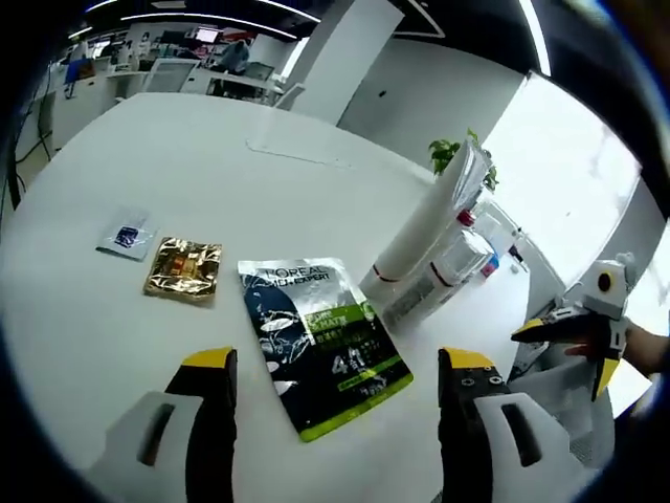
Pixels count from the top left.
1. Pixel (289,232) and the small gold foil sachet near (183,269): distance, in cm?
About 13cm, straight-line.
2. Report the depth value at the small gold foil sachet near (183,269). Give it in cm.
About 15cm from the camera.
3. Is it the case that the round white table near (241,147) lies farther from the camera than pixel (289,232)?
yes
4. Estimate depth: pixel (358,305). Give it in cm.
Looks like 22cm.
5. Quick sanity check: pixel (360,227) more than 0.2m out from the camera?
yes
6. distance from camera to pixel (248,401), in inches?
Looks like 4in.
